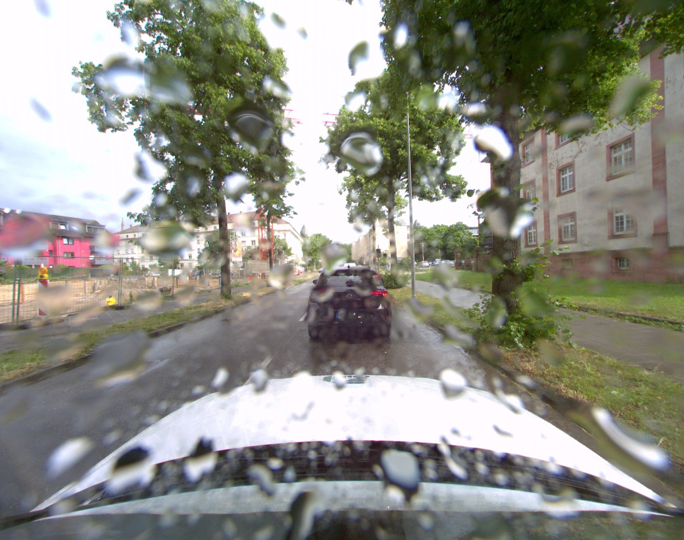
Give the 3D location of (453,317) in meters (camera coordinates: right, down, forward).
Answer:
(2.88, 1.21, 7.44)

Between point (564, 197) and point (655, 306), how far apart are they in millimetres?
16102

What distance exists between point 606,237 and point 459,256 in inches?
848

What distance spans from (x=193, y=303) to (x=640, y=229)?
22.1 metres

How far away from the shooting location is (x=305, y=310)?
5.56 m

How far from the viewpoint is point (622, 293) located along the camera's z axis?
30.3ft

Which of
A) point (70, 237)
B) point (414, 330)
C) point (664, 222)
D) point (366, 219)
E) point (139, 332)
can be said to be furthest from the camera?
point (70, 237)

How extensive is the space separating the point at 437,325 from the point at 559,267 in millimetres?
18728

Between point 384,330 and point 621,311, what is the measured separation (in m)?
5.78

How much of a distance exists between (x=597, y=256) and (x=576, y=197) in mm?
4104

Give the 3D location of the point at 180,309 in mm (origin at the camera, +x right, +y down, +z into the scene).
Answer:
(-5971, 1433, 10585)

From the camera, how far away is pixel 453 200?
17.4m

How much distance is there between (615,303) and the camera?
742cm

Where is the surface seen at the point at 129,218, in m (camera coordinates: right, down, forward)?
(-7.90, -1.89, 10.60)

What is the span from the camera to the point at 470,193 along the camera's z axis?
16.3ft

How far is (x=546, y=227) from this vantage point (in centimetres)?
2134

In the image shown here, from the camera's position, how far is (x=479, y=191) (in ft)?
16.4

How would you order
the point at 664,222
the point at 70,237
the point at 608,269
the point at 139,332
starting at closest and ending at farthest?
1. the point at 139,332
2. the point at 664,222
3. the point at 608,269
4. the point at 70,237

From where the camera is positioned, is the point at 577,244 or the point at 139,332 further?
the point at 577,244

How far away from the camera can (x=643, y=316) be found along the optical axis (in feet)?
20.0

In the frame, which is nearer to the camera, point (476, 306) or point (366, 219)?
point (476, 306)

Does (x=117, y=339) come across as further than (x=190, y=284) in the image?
No

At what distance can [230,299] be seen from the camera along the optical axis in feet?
42.4
